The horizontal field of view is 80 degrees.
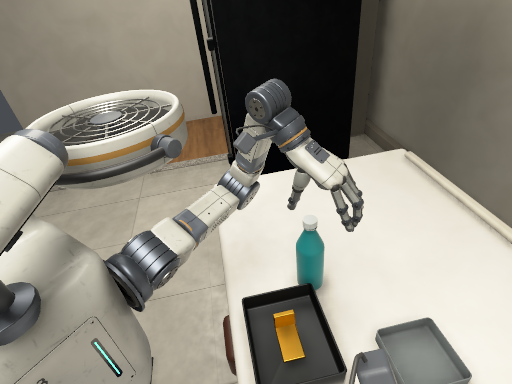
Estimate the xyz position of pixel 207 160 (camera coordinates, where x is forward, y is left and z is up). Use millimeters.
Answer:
(3321, 525, 341)

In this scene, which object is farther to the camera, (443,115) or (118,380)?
(443,115)

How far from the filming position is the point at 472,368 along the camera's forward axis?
0.62 meters

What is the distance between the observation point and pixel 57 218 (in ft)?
9.09

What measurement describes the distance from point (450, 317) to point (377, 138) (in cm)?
277.5

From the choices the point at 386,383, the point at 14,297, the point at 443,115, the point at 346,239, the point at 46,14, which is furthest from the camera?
the point at 46,14

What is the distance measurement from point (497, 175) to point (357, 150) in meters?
1.35

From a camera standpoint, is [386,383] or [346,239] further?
[346,239]

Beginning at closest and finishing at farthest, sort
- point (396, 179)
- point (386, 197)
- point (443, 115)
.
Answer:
point (386, 197) → point (396, 179) → point (443, 115)

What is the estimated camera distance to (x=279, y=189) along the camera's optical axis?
1.19 metres

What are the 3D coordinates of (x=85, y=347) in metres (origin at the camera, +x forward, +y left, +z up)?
(0.420, 0.233, -0.213)

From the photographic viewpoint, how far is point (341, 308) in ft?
2.48

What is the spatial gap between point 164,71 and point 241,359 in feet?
12.77

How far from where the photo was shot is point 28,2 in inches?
128.51

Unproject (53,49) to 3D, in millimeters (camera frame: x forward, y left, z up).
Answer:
(3541, 2336, 1644)

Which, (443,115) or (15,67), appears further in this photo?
(15,67)

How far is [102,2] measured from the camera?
3380mm

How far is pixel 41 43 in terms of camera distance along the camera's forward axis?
3.49 metres

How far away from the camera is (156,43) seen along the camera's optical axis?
3699mm

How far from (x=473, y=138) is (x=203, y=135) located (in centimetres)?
279.9

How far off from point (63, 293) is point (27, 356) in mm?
76

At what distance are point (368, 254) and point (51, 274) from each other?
2.509ft

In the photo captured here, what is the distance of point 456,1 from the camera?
80.10 inches
